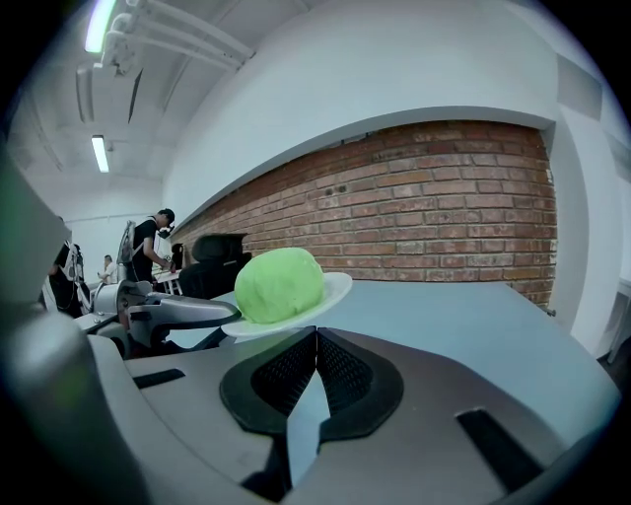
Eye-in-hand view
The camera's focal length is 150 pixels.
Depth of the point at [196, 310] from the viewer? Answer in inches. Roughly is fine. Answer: The camera is 4 inches from the point at [196, 310].
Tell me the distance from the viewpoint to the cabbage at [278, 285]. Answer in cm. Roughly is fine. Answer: I'd estimate 11 centimetres.
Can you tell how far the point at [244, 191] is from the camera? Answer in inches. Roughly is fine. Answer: That's 40 inches.
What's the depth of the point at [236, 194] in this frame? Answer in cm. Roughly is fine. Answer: That's 107 centimetres.
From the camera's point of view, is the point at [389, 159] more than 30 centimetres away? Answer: yes
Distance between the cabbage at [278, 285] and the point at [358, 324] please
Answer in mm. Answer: Roughly 315 millimetres in a straight line.
